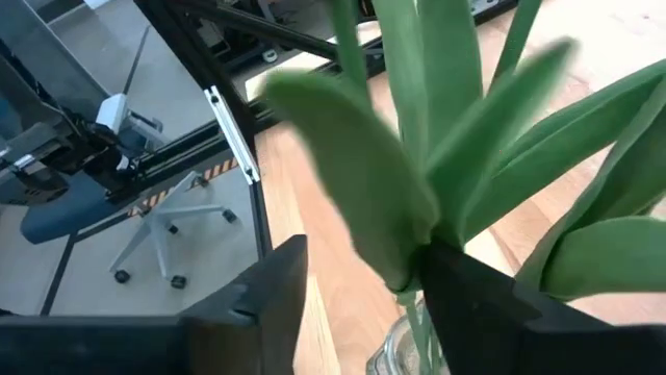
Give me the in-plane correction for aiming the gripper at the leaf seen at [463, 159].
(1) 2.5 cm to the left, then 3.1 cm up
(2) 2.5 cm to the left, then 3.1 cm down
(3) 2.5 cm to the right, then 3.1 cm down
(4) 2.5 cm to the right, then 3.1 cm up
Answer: (4) 2.5 cm to the right, then 3.1 cm up
